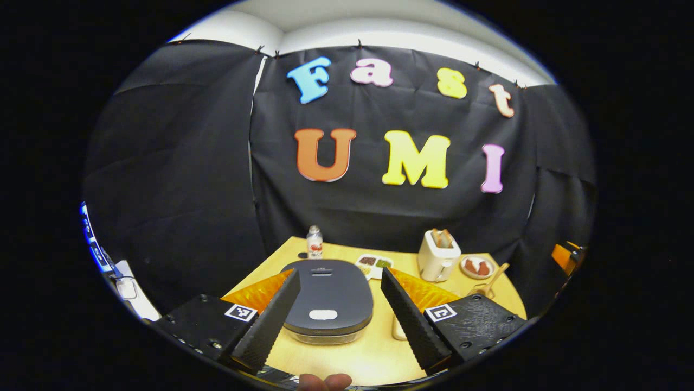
<question>How far do you reckon point (481, 210) is from point (456, 193) in inches? Return JSON.</question>
<answer>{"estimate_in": 7.5}</answer>
<question>Is point (381, 230) less than 60 inches away from where the picture was taken? Return JSON.</question>
<answer>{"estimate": true}</answer>
<question>What's the depth to point (413, 204) in inches? Return JSON.</question>
<answer>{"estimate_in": 32.3}</answer>
<question>Find out if point (481, 233) is farther than 20 inches from the camera
Return JSON.</question>
<answer>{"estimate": true}</answer>
<question>what is distance of point (481, 210) to the camera
Give it in inches. Return JSON.</question>
<answer>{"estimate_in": 28.0}</answer>
<question>Please tell me the depth of point (456, 193) as seen from the camera. Give it in inches. Return JSON.</question>
<answer>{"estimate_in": 29.5}</answer>
<question>Where along the depth axis is point (254, 110), counting from the camera in inches? Return JSON.</question>
<answer>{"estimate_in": 30.0}</answer>
